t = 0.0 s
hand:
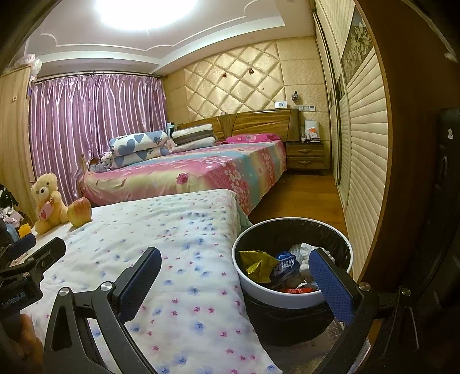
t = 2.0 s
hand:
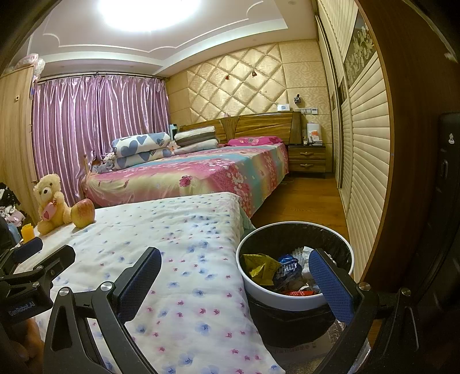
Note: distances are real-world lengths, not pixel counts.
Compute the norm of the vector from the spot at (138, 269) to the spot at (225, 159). approx. 104.3 cm
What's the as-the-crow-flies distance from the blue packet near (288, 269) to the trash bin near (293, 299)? approx. 10.6 cm
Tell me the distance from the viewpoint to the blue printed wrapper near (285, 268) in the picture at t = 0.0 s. approx. 27.7 cm
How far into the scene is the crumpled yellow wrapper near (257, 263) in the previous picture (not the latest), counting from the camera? approx. 26.1 cm
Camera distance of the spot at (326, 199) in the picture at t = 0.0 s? approx. 147.6 cm
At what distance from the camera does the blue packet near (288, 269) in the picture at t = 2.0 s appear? approx. 28.3 cm
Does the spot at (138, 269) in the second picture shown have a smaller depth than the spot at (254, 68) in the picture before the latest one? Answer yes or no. yes
